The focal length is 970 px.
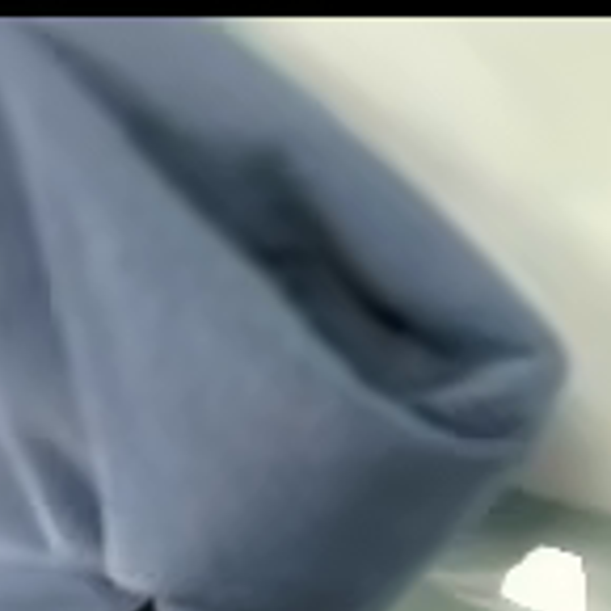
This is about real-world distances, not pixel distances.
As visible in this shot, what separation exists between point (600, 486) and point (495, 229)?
0.04m

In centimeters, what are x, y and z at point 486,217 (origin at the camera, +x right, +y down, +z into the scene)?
(2.2, -1.1, 12.6)

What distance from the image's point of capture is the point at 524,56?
0.374 feet

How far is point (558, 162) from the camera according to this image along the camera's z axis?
0.381 ft

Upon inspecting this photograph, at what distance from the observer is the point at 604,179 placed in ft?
0.37

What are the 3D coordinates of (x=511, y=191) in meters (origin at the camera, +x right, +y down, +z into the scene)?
(0.024, -0.013, 0.122)

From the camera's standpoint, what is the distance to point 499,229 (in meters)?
0.12

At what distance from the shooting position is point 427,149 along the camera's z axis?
12.9cm

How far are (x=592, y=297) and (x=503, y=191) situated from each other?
0.02m

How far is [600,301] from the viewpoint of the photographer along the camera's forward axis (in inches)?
4.70

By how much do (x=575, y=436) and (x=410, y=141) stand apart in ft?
0.14

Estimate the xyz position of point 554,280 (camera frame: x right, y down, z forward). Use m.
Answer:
(0.030, -0.003, 0.123)

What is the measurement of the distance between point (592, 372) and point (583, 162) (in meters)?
0.03

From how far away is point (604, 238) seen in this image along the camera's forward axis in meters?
0.12

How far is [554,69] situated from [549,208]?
0.053 ft

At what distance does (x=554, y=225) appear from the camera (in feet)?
0.39

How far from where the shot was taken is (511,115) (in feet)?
0.39

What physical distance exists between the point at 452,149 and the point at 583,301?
0.97 inches
